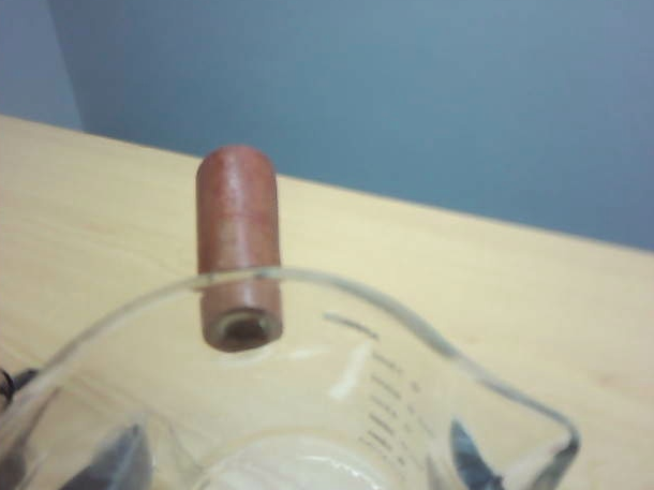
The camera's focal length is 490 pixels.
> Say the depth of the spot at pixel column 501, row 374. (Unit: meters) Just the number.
0.350
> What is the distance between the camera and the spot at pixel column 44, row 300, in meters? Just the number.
0.423
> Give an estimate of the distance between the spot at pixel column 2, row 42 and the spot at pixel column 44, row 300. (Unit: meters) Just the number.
1.968
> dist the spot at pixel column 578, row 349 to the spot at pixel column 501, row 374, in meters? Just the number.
0.072
